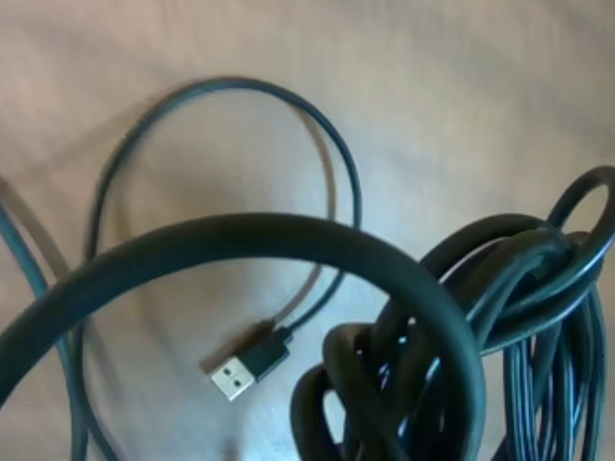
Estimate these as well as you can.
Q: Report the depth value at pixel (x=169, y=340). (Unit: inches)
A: About 9 inches from the camera.
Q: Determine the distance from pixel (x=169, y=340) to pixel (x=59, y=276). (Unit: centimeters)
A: It comes to 4 centimeters.
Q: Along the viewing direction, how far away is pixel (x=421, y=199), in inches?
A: I'd estimate 11 inches.
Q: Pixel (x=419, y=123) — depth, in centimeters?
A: About 26 centimeters.
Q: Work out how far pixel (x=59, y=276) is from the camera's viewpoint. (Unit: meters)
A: Roughly 0.20 meters.
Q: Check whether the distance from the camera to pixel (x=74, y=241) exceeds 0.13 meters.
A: Yes.
